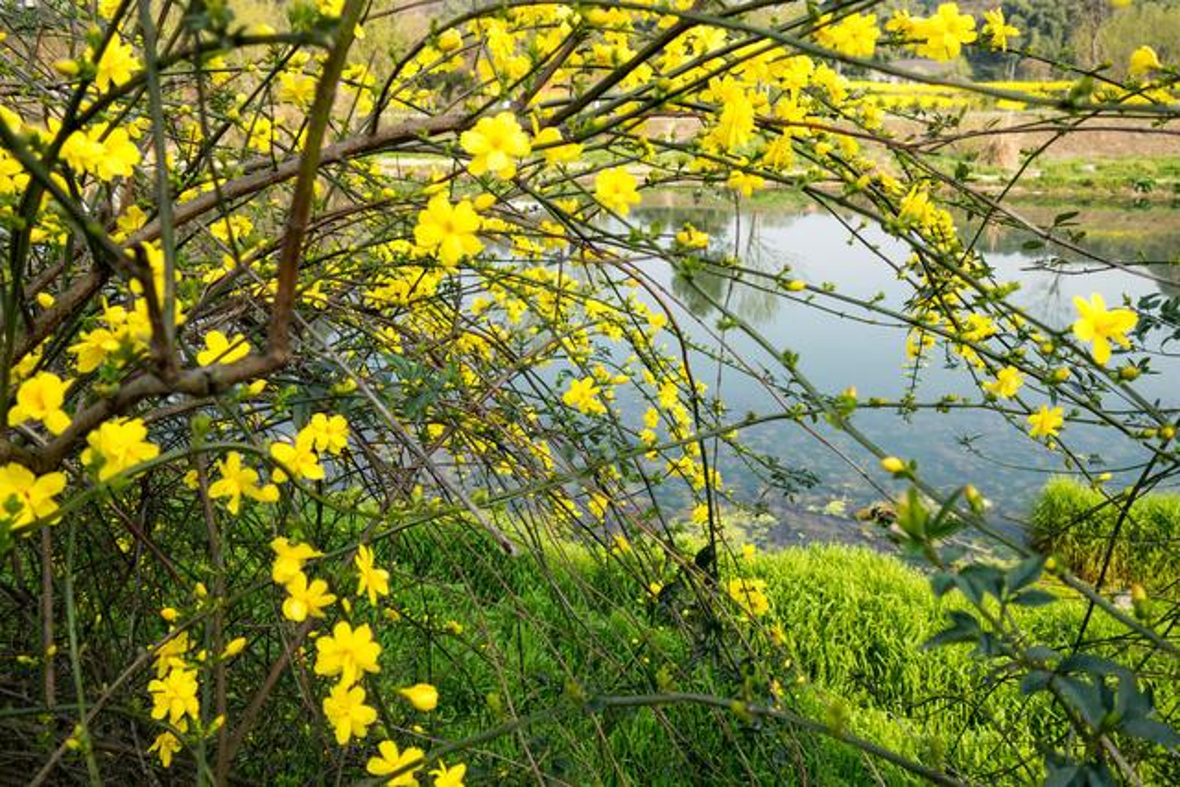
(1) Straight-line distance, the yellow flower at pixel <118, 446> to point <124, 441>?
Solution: 0.004 m
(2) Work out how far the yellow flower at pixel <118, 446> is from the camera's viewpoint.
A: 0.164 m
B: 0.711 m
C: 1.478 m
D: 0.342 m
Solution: B
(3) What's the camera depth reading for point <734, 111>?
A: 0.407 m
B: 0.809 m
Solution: B
